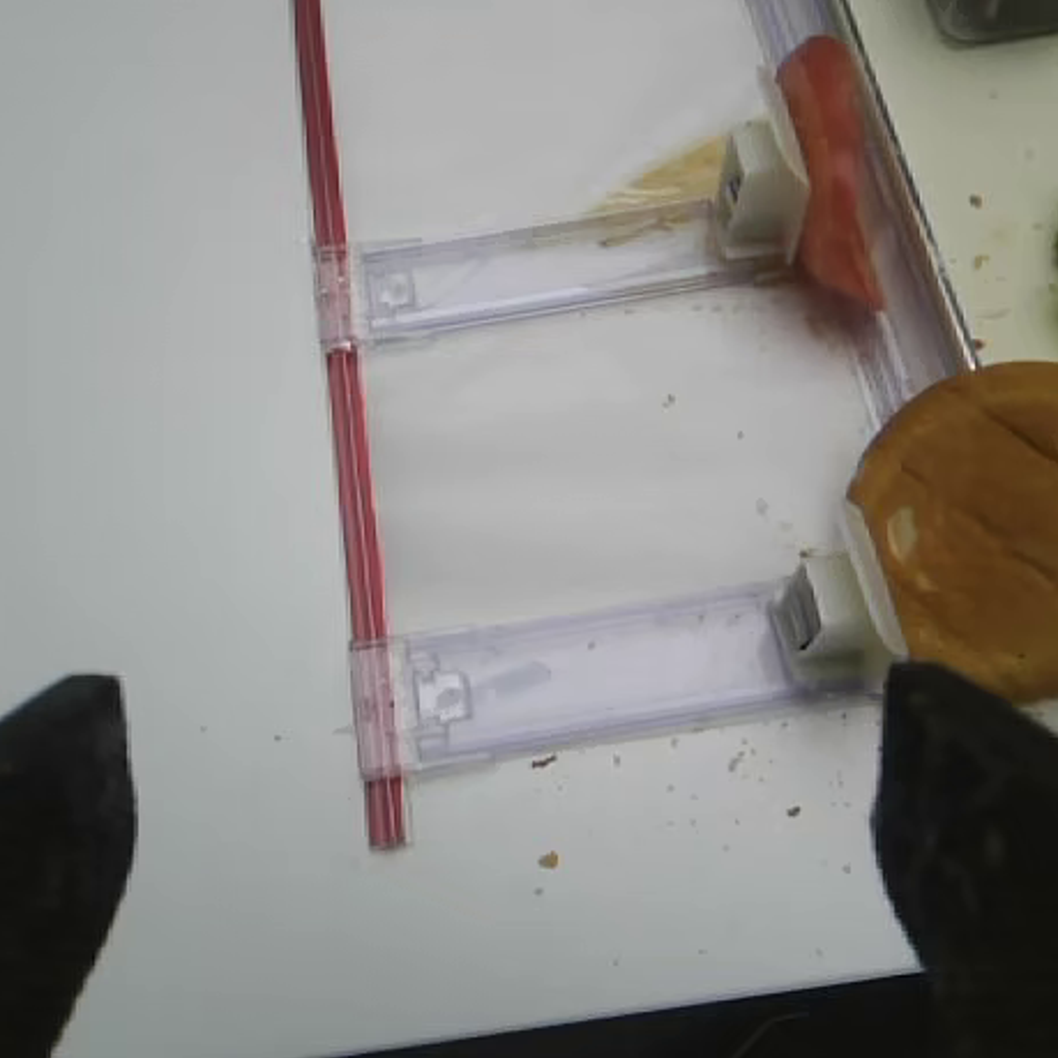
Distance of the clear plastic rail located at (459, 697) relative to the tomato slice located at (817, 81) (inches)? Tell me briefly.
Around 8.2 inches.
